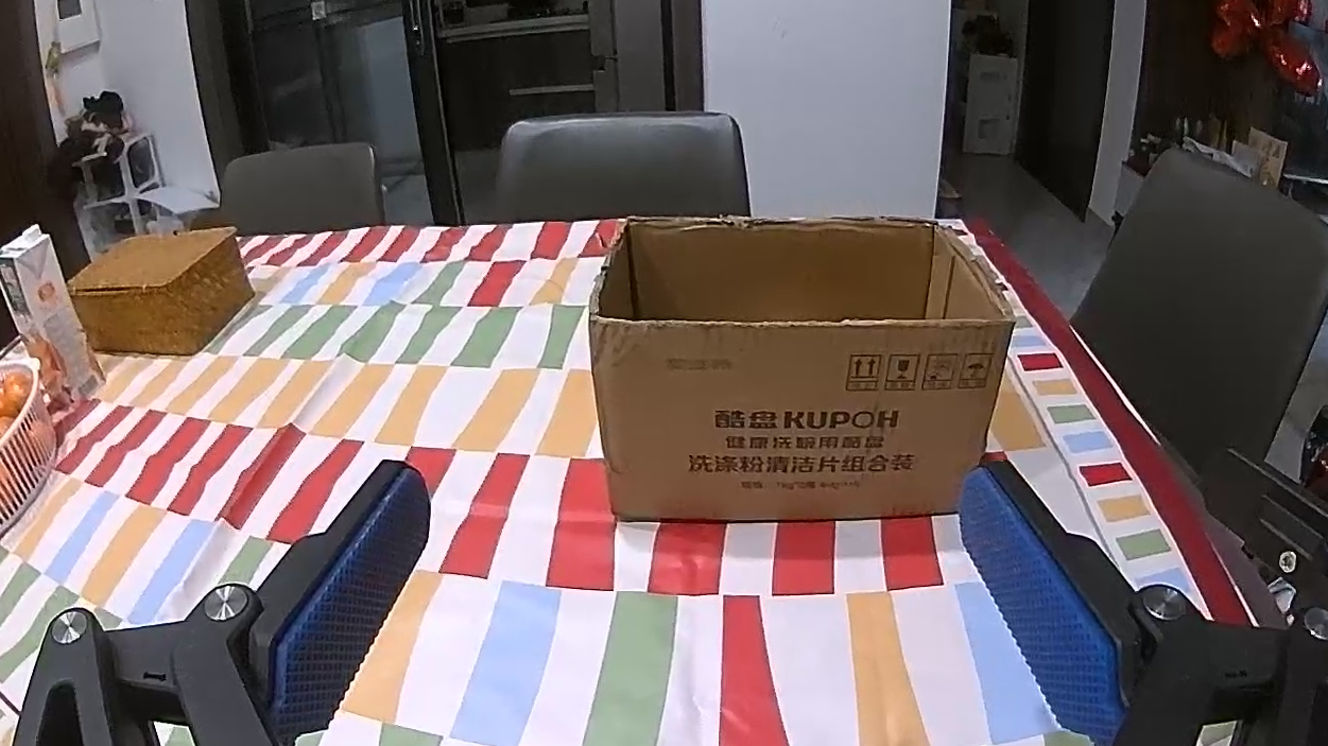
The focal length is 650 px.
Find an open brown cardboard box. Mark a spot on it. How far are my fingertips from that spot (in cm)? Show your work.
Where the fingertips would meet: pixel (693, 451), depth ≈ 13.1 cm
Open brown cardboard box: pixel (797, 376), depth ≈ 34.1 cm
Ahead = object depth − fingertip depth = 34.1 − 13.1 = 21.0 cm
Right of the fingertips ≈ 5.5 cm
Down from the fingertips ≈ 1.5 cm
Total distance = √(ahead² + right² + down²) = √(21.0² + 5.5² + 1.5²) = 21.8 cm
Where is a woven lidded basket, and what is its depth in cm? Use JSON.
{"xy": [161, 288], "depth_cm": 54.5}
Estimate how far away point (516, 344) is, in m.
0.60
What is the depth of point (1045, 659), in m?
0.07
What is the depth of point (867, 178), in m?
1.60
